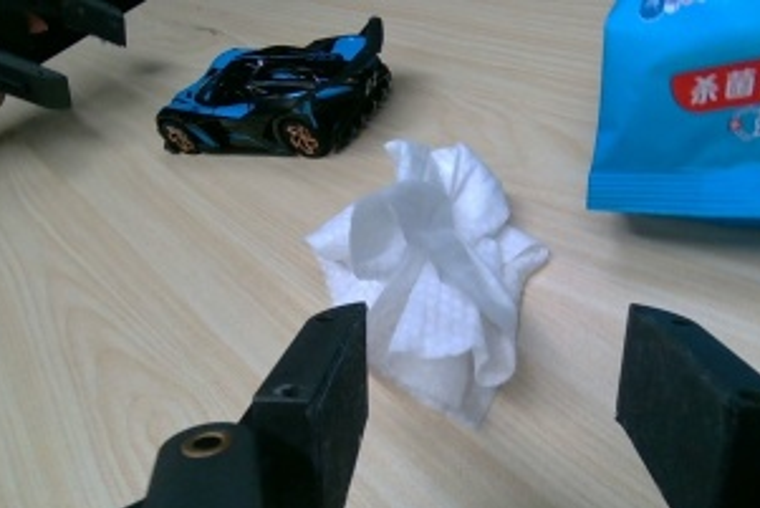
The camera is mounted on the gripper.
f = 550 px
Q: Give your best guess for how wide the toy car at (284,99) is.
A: approximately 5.4 centimetres
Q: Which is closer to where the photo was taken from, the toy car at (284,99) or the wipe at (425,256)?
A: the wipe
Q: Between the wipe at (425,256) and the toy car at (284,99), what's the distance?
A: approximately 14.7 centimetres
